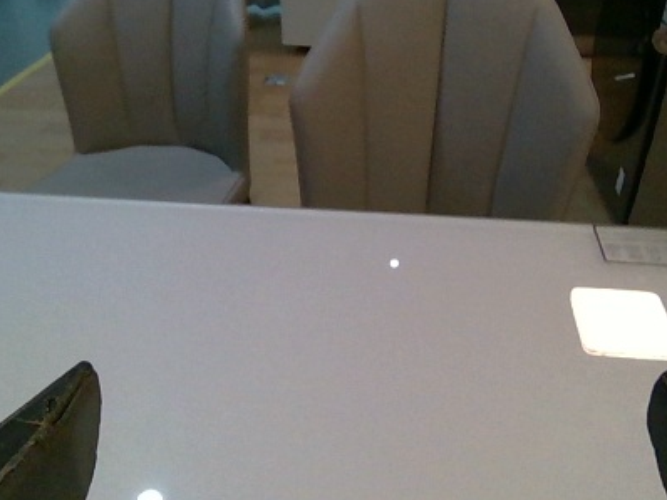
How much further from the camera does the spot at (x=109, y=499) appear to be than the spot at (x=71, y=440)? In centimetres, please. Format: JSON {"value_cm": 39.3}
